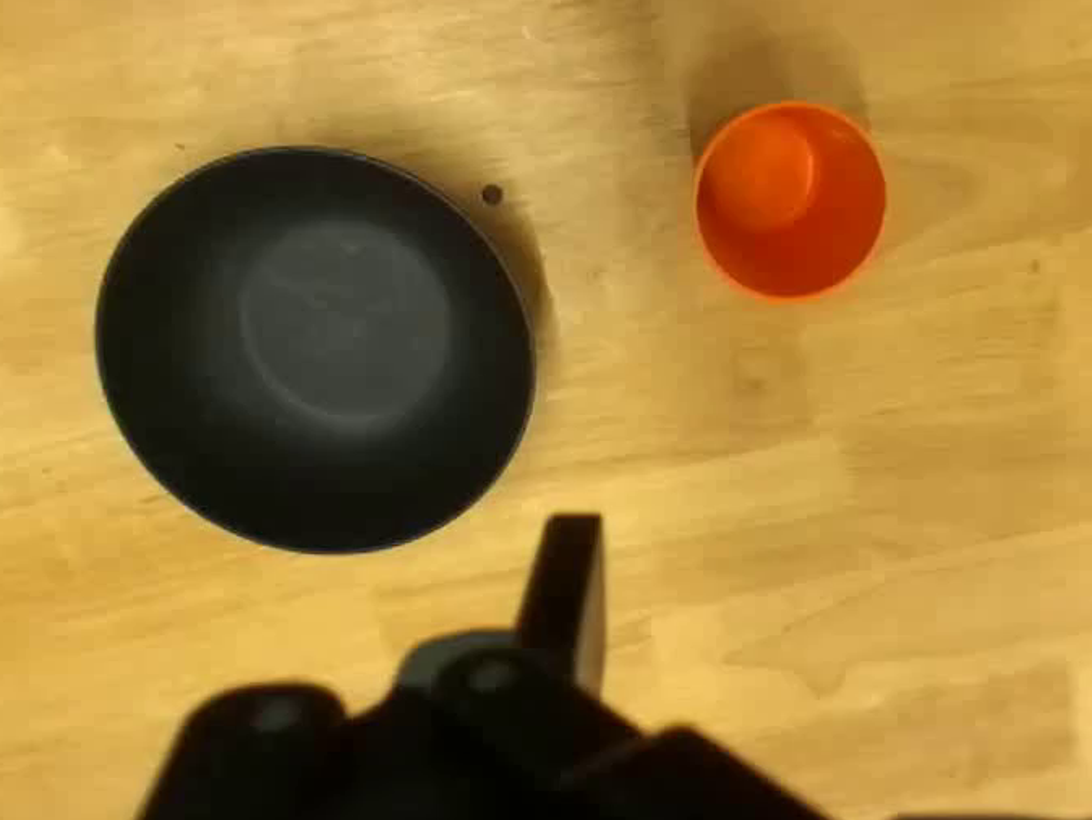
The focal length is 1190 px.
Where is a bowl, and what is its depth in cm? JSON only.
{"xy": [318, 349], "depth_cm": 52.7}
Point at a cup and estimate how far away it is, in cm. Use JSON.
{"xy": [789, 201], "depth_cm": 51.9}
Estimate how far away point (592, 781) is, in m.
0.09
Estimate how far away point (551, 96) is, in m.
0.51
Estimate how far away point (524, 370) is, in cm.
49.5
